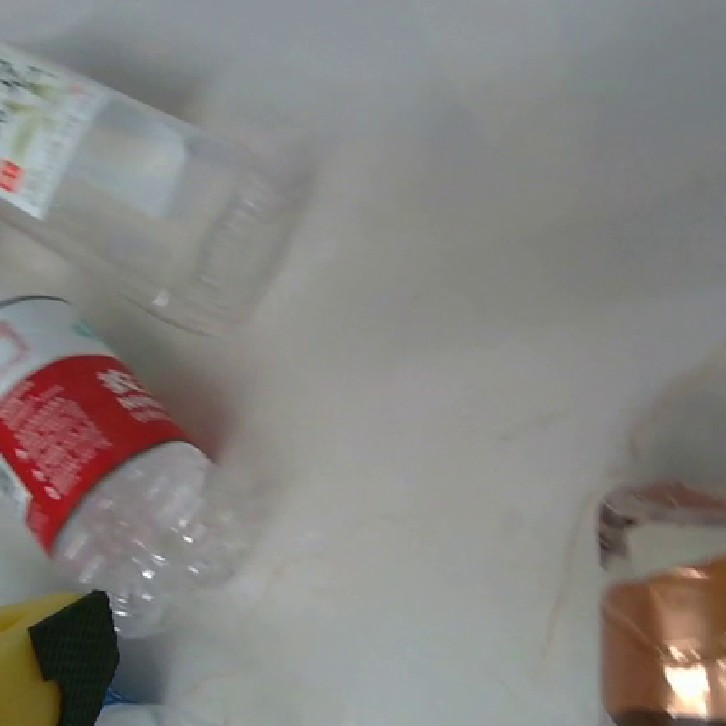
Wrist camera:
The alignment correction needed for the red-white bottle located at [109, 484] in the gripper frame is 4.1 in left and 1.9 in down.
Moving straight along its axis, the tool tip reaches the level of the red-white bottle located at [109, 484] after 4.1 in.
